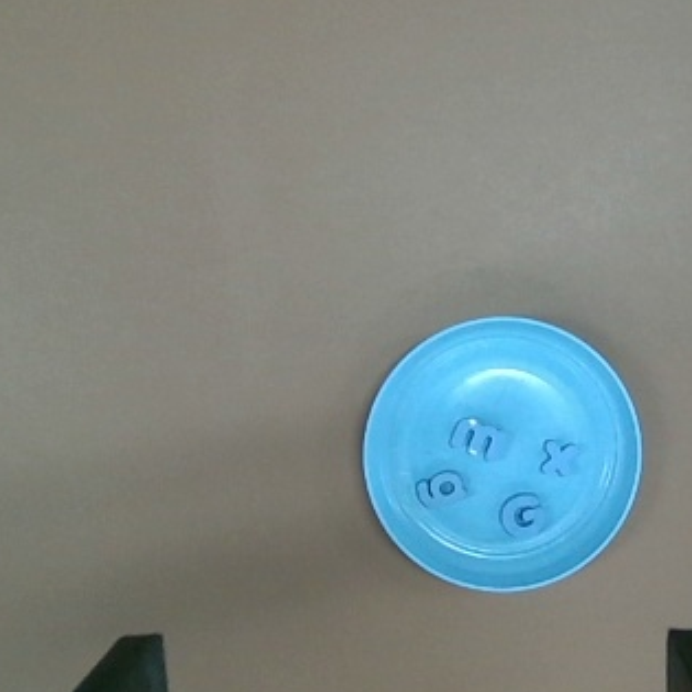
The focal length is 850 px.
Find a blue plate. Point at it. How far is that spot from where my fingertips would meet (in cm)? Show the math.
Where the fingertips would meet: at (417, 646), depth ≈ 16.4 cm
Blue plate: at (504, 444), depth ≈ 62.4 cm
Forward = object depth − fingertip depth = 62.4 − 16.4 = 46.0 cm
Right of the fingertips ≈ 3.4 cm
Down from the fingertips ≈ 1.9 cm
Total distance = √(forward² + right² + down²) = √(46.0² + 3.4² + 1.9²) = 46.2 cm
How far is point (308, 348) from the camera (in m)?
0.622
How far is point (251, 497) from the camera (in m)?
0.627
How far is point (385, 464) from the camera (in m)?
0.612
